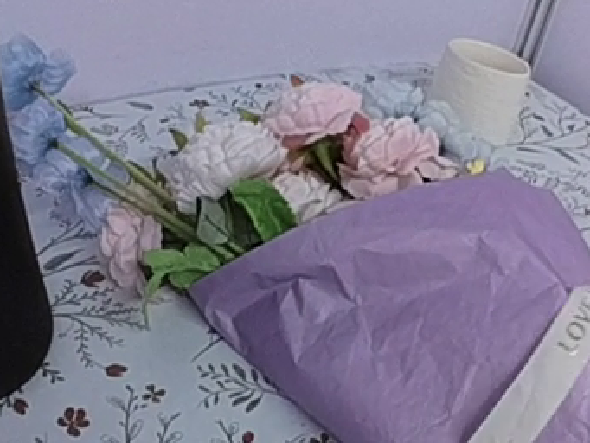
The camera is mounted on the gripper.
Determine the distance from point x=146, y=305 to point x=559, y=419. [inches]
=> About 9.2 inches, straight-line.
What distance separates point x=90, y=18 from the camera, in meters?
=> The depth is 0.487 meters.
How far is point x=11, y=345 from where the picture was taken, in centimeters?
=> It's roughly 26.5 centimeters from the lens.
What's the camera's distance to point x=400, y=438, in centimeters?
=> Around 25.2 centimeters.
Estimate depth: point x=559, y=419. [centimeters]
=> That's 23.0 centimeters.
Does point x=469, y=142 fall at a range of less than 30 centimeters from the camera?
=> no
